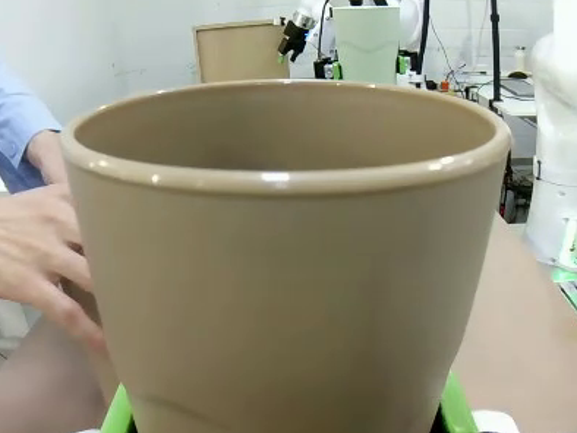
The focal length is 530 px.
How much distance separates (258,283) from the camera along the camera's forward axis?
63mm

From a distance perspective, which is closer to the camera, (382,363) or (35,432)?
(382,363)

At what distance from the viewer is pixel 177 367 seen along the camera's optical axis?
0.240 feet

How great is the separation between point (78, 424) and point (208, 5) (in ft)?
10.834

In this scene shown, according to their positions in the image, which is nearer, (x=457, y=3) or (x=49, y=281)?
(x=49, y=281)

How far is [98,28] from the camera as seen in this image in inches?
116.40

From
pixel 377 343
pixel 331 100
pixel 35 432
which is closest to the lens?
pixel 377 343

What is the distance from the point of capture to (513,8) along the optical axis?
10.220 feet

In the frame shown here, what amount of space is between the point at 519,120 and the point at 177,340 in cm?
262.1

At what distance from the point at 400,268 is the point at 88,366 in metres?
0.483

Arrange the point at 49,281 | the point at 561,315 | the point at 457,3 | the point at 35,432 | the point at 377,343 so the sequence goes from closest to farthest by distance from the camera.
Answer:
1. the point at 377,343
2. the point at 49,281
3. the point at 35,432
4. the point at 561,315
5. the point at 457,3

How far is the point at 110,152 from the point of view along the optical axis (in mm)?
96

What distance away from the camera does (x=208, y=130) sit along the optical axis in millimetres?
119

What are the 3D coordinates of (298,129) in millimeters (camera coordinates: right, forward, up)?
(2, 125, 21)

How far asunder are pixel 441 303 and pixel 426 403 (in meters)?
0.024

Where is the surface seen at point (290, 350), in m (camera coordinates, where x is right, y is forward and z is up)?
(0.000, 0.068, -0.017)

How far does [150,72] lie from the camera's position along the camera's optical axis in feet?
11.212

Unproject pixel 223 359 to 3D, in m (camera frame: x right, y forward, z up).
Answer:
(-0.009, 0.069, -0.019)

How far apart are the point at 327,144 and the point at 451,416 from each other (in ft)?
0.223

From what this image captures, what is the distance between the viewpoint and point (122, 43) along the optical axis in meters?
3.321

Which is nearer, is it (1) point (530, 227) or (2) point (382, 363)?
(2) point (382, 363)

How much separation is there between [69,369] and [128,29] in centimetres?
325.9

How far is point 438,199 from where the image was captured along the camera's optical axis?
0.206 ft
